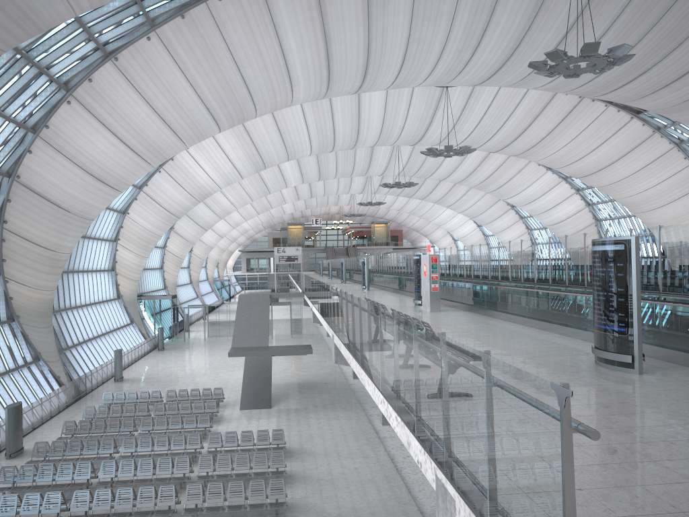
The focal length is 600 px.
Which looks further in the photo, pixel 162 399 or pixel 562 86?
pixel 562 86

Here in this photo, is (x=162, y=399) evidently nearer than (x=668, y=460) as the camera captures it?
No

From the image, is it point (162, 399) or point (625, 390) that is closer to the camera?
point (625, 390)

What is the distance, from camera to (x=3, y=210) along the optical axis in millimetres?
26203

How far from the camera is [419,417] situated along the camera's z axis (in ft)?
17.3

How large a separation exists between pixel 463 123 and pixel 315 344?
21407 mm

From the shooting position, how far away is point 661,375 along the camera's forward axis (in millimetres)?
8038

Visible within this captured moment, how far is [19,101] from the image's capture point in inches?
886

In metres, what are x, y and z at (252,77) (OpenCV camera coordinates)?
(-4.35, -8.55, 28.24)

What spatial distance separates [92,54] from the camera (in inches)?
933

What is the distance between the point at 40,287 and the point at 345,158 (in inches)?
1564

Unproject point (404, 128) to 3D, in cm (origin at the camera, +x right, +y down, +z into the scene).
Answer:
(480, -1049, 4807)

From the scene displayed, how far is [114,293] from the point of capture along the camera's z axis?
4624 cm

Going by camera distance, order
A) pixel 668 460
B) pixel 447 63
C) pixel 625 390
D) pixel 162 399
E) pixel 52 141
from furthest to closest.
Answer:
pixel 447 63 → pixel 162 399 → pixel 52 141 → pixel 625 390 → pixel 668 460

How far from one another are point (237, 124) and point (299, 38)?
25.3ft

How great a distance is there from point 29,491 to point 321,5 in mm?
20994

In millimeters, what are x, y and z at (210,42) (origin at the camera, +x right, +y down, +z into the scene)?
(-5708, -9245, 25501)

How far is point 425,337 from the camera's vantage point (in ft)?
16.4

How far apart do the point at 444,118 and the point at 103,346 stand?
98.5 ft

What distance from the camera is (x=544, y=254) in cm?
1690

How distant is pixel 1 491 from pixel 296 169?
1987 inches

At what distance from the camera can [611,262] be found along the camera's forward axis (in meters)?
8.44

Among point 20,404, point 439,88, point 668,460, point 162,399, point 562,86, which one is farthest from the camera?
point 439,88
